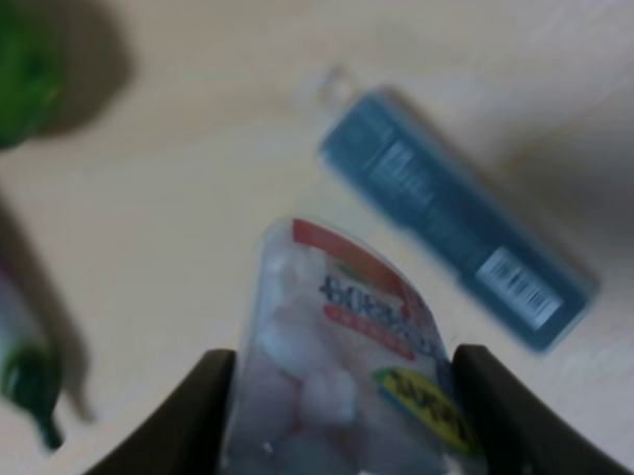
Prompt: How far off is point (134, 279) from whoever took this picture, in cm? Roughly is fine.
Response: approx. 27 cm

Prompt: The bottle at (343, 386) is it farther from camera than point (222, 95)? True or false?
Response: false

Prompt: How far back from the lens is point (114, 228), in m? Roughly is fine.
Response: approx. 0.27 m

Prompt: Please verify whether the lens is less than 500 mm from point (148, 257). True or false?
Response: true

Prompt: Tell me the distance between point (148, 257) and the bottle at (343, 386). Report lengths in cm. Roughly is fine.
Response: approx. 20 cm

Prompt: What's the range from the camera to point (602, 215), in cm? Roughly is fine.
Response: approx. 25 cm

